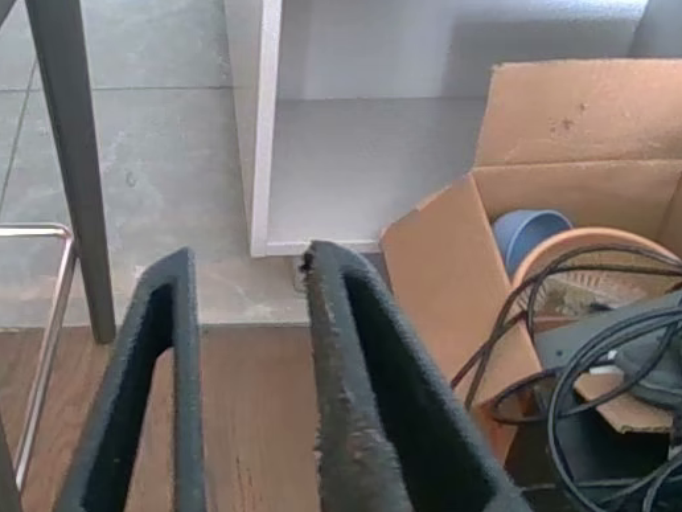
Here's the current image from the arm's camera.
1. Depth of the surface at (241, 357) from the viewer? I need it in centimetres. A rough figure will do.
~100 cm.
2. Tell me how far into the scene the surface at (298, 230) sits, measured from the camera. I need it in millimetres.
~998 mm.
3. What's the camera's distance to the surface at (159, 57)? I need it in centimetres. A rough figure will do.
~153 cm.
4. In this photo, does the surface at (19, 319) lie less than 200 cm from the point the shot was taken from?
Yes.
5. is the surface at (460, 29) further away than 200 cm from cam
No.
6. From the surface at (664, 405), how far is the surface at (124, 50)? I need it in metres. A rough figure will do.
~1.21 m.
